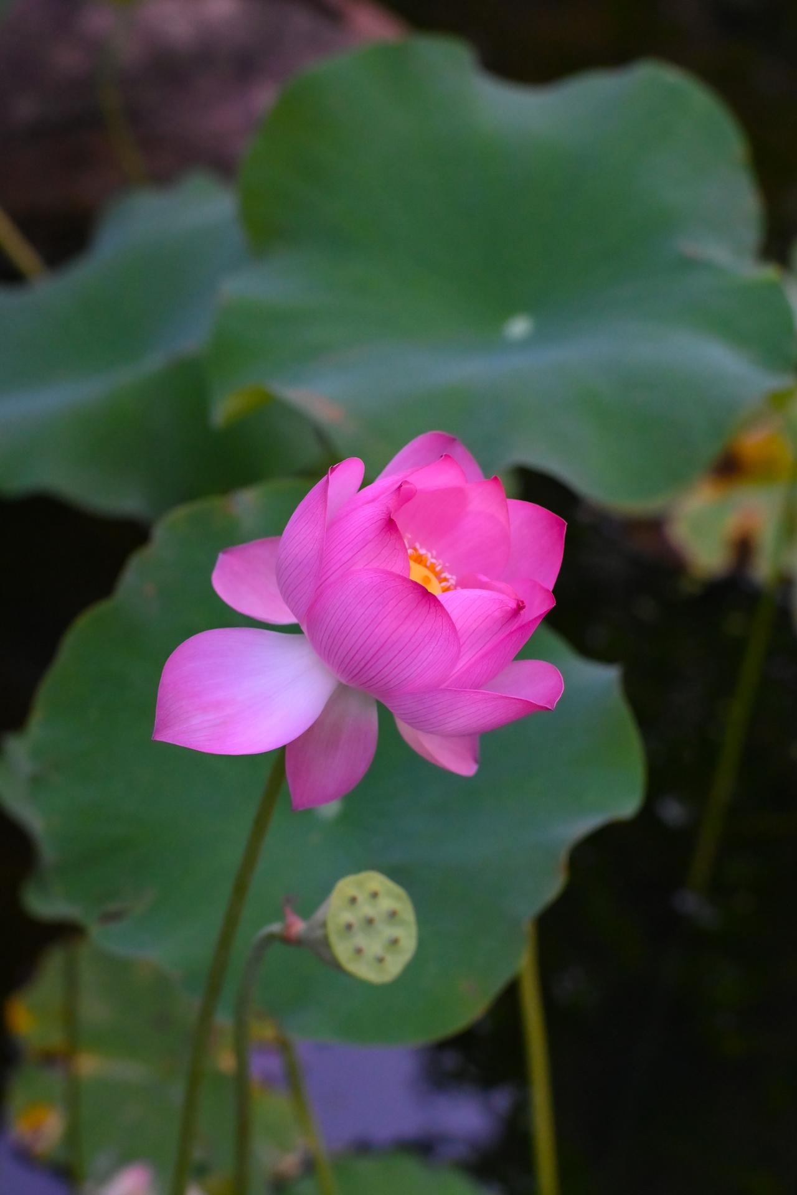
Question: How much distance separates the camera from the surface at 320,737, in millimetres? No need to be exact. Just the number.
Answer: 647

Question: How much distance separates the camera from the green lotus seed pod, in millimetres? No need to be exact. Just the number.
Answer: 652

Question: How much distance separates the camera from the pink lotus flower, in millimetres? No need to be exact. Just the number.
Answer: 613

